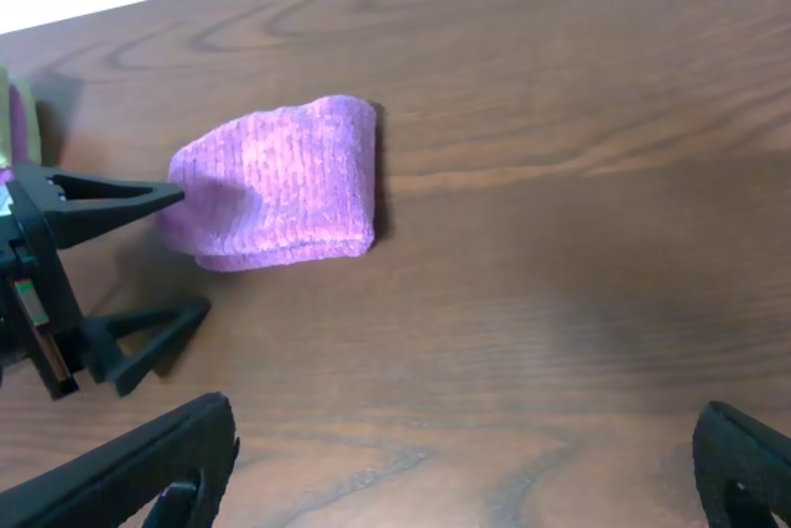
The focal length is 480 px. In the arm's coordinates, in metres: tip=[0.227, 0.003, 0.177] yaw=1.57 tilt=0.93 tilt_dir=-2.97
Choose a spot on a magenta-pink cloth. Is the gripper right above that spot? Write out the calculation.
Magenta-pink cloth: at (274, 175)
Where the gripper would land: (538, 483)
Offset right in the image ≈ -0.173 m
Offset up in the image ≈ 0.201 m
Image right, in the arm's axes = (cos(yaw), sin(yaw)) = (cos(1.57), sin(1.57)) = (0.001, 1.000)
Image up, in the arm's axes = (-sin(yaw), cos(yaw)) = (-1.000, 0.001)
Move = offset right × image right + offset up × image up = -0.173 × (0.001, 1.000) + 0.201 × (-1.000, 0.001) = (-0.201, -0.173) m
Target = tip + move = (0.227, 0.003) + (-0.201, -0.173) = (0.026, -0.170) m
Distance to move = √((-0.201)² + (-0.173)²) = 0.265 m
Lined up (within 0.02 m)? 0.265 ≥ 0.02, so no
